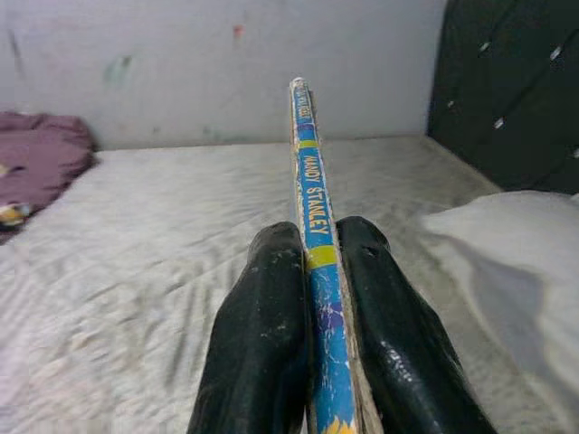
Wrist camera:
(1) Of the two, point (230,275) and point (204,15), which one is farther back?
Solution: point (204,15)
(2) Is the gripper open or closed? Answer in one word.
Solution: Closed
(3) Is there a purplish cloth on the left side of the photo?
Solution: Yes, there is a crumpled purplish cloth on the left.
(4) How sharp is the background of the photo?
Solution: Blurry and out of focus
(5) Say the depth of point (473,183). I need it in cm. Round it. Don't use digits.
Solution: one hundred three centimetres
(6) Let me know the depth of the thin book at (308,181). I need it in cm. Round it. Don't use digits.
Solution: twelve centimetres
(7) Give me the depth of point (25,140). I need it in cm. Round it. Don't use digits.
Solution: one hundred twenty centimetres
